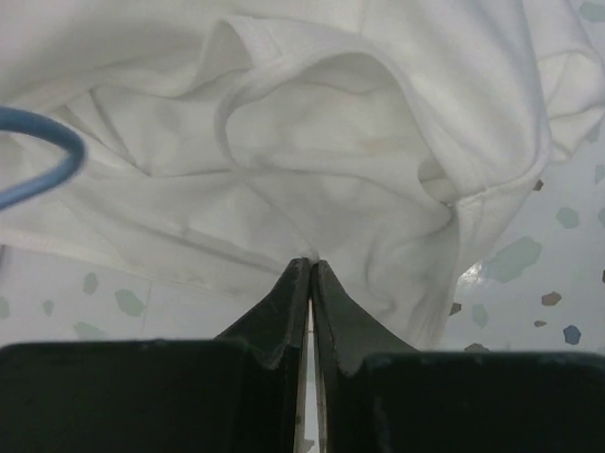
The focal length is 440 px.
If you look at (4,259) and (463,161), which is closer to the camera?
(463,161)

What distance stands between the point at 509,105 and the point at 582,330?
0.123 metres

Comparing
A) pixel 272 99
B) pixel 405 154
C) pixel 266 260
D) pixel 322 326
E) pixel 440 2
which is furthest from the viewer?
pixel 266 260

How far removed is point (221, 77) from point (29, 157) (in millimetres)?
94

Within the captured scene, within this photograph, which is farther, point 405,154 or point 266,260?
point 266,260

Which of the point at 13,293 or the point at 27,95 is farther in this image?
the point at 13,293

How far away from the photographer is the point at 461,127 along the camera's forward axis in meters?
0.132

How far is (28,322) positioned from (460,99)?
219 mm

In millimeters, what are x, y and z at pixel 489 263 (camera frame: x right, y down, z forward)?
(82, 16, 188)

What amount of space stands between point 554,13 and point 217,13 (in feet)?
0.376

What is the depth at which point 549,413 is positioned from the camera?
0.030 meters

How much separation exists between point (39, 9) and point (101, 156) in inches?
2.54

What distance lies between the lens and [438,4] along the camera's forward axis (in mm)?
125

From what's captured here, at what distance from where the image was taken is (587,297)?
0.188 meters

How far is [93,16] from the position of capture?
0.456ft

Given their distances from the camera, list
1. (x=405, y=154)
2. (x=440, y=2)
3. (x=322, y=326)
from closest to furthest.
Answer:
(x=322, y=326) → (x=440, y=2) → (x=405, y=154)

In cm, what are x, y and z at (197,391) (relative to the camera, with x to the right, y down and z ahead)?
(-0.8, 1.2, 3.2)

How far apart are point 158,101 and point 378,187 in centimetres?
9.9

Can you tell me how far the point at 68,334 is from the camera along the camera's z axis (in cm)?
21.5

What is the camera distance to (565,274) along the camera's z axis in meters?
0.186

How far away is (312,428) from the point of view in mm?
115

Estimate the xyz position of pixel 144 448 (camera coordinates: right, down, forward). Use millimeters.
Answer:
(-11, 15, 30)

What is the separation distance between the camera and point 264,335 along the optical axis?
8.3 cm
